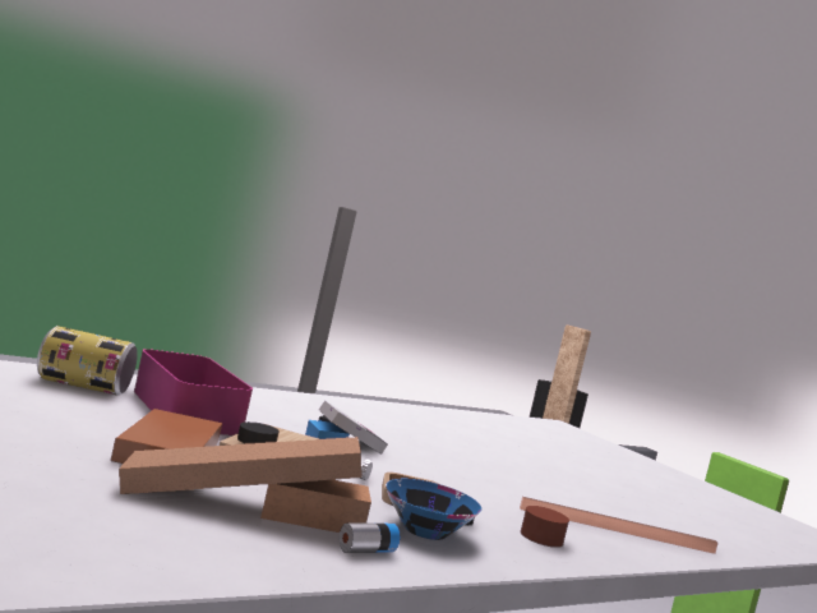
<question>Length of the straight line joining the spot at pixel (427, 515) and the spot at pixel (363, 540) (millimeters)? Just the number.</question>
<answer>86</answer>
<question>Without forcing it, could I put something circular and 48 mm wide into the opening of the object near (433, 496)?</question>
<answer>Yes.</answer>
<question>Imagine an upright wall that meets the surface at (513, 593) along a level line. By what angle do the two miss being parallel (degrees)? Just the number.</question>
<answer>0</answer>
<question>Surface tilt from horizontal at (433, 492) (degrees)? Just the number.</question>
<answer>55</answer>
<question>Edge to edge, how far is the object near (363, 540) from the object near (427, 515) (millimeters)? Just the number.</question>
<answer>34</answer>
